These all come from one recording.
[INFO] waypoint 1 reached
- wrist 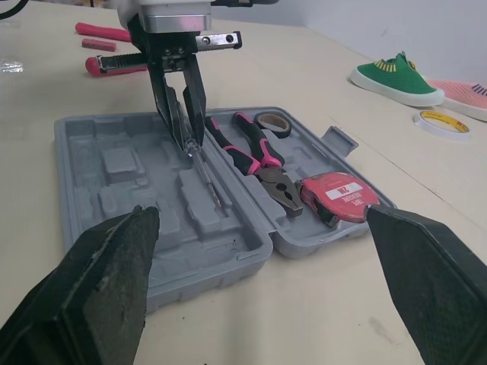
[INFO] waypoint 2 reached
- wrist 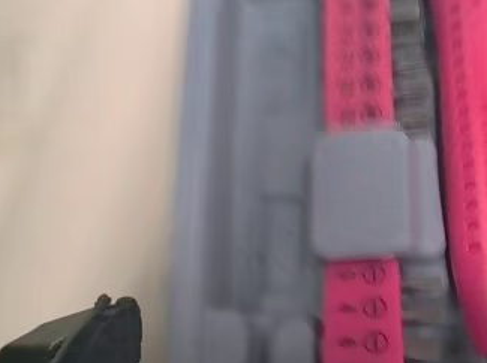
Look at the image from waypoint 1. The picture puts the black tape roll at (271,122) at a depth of 13.5 in.
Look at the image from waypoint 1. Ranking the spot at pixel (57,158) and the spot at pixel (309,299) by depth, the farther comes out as the spot at pixel (57,158).
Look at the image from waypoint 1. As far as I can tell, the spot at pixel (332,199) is 9.1 in from the camera.
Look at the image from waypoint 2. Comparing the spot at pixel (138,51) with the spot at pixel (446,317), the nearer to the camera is the spot at pixel (446,317).
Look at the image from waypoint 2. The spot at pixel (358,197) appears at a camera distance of 4.9 in.
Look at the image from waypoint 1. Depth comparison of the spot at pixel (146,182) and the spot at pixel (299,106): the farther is the spot at pixel (299,106).
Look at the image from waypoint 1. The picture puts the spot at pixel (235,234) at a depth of 7.9 in.
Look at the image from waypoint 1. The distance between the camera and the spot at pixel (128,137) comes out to 10.6 in.
